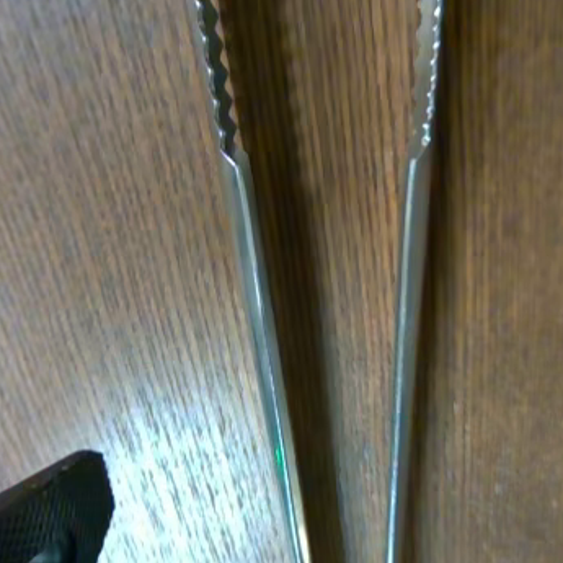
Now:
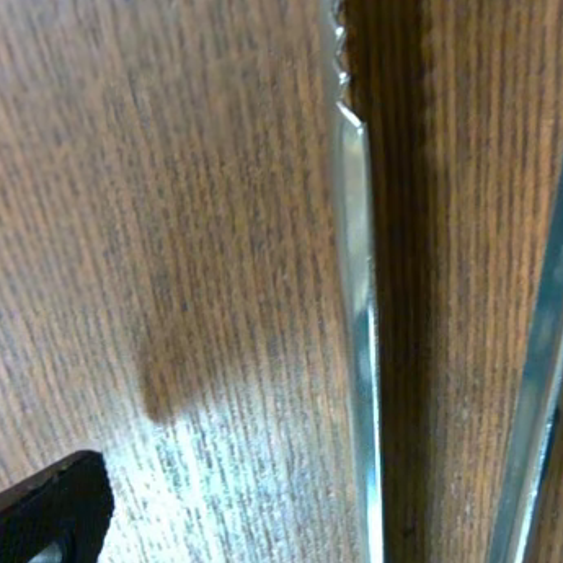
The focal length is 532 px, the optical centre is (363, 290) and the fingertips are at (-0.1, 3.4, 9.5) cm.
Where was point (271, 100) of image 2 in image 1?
[182, 144]
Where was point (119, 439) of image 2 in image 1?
[82, 414]
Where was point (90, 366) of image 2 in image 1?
[55, 355]
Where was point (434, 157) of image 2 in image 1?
[308, 183]
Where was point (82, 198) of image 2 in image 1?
[41, 222]
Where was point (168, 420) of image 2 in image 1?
[121, 395]
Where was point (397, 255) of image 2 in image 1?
[288, 260]
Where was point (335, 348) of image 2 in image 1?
[246, 335]
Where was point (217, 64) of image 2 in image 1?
[139, 118]
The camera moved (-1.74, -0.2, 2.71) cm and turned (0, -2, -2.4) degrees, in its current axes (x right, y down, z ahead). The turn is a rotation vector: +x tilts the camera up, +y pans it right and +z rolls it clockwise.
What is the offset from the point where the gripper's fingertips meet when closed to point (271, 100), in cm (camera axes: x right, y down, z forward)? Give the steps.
Match in image 1: (182, 144)
Lens distortion: small
With the camera's turn undone = (182, 144) rotated by (0, 2, 2.4) degrees = (209, 139)
Disparity in x = 209 - 271 = -62 px
Pixels from centre = 209 - 363 = -154 px
Depth = (focal length * move right - pixels from centre * move ahead) / disparity = (532 * (-1.74) - (-154) * 2.71) / (-62) = (-925.68 - (-417.34)) / (-62) = -508.34 / (-62) = 8.2 cm
Right of the camera = (x - centre x) * depth / focal length = (271 - 363) * 8.2 / 532 = -1.4 cm
Down from the camera = (y - centre y) * depth / focal length = (100 - 290) * 8.2 / 532 = -2.9 cm
From the fingertips = (right, down, depth) - fingertips = (-1.4, -2.9, 8.2) - (-0.1, 3.4, 9.5) = (-1.3, -6.3, -1.3) cm
Between the fingers? no
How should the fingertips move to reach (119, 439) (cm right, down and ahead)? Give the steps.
Match in image 1: (82, 414)
Lens distortion: small
With the camera's turn undone = (82, 414) rotated by (0, 2, 2.4) degrees = (101, 401)
Disparity in y = 401 - 439 = -38 px
Pixels from centre = 401 - 290 = 111 px
Depth = (focal length * move down - pixels from centre * move ahead) / disparity = (532 * (-0.2) - 111 * 2.71) / (-38) = (-106.4 - 300.81) / (-38) = -407.21 / (-38) = 10.7 cm
Right of the camera = (x - centre x) * depth / focal length = (119 - 363) * 10.7 / 532 = -4.9 cm
Down from the camera = (y - centre y) * depth / focal length = (439 - 290) * 10.7 / 532 = 3.0 cm
From the fingertips = (right, down, depth) - fingertips = (-4.9, 3.0, 10.7) - (-0.1, 3.4, 9.5) = (-4.8, -0.4, 1.2) cm
Between the fingers? maybe
